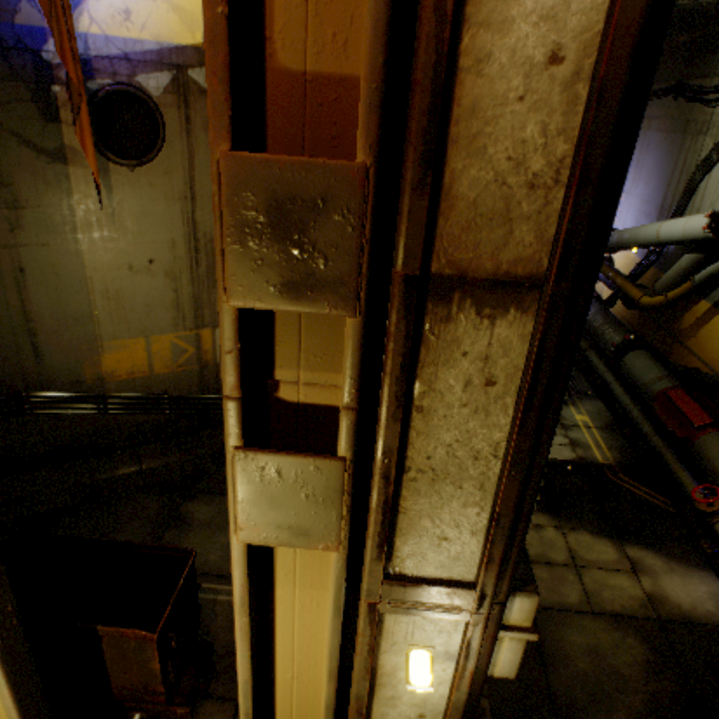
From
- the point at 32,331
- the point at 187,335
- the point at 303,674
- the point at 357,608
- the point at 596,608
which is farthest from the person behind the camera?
the point at 187,335

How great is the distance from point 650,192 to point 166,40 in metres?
12.7

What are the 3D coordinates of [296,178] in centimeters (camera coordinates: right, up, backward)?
(-18, 53, -171)

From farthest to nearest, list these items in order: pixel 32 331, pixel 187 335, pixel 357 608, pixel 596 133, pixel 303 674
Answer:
pixel 187 335 > pixel 32 331 > pixel 303 674 > pixel 357 608 > pixel 596 133

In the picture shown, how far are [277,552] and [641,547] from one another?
655 centimetres

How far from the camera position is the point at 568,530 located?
7.51 m

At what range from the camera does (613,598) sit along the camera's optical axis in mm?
6416

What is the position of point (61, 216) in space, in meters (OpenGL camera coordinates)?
(-3.33, 1.56, -6.45)

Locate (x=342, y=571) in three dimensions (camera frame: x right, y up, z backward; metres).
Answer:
(-0.07, -0.93, -2.34)

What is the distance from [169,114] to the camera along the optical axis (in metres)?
6.65

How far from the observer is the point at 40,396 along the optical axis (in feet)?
22.7

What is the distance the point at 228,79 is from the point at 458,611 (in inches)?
87.9

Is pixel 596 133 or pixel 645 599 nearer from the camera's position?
pixel 596 133

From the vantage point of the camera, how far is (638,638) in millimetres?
5896

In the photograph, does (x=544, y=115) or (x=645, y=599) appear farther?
(x=645, y=599)

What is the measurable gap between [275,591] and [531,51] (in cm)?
240

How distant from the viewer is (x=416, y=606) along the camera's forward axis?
7.97ft

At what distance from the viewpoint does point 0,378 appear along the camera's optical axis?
6709mm

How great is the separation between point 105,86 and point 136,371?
10.9 feet

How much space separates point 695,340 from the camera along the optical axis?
1158cm

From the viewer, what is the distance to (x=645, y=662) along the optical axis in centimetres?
561

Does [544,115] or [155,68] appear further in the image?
[155,68]

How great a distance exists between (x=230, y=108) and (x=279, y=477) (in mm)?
1270
